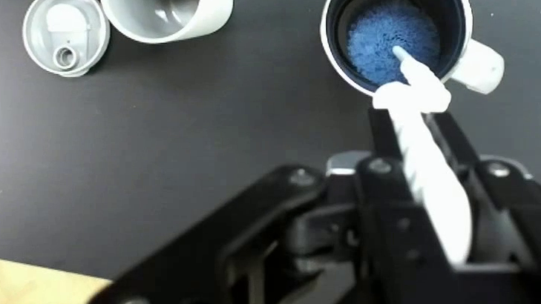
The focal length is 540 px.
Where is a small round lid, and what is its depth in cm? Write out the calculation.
Location: (67, 30)
Opposite edges: (34, 0), (96, 61)
Size in pixels = sqrt((96 - 34)^2 + (61 - 0)^2) = 87 px
Real size: about 9.0 cm
Depth = focal length * real size / size in pixels = 540 * 9.0 / 87 = 55.9 cm
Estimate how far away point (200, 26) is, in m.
0.458
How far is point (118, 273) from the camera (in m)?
0.590
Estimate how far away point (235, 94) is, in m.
0.560
